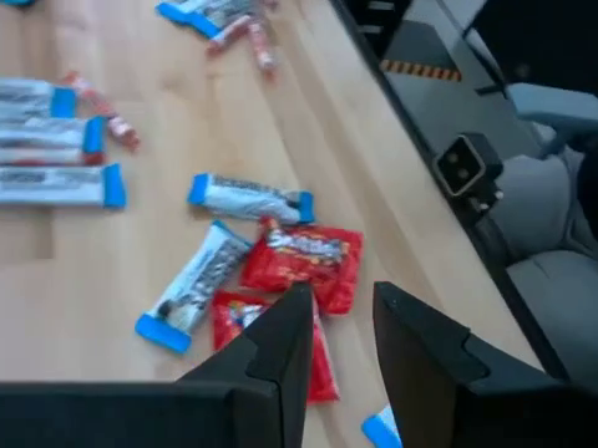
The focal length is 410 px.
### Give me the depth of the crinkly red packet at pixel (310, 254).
Around 28.5 cm

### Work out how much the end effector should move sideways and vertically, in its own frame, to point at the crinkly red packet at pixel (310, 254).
0.8 cm to the left; 6.0 cm down

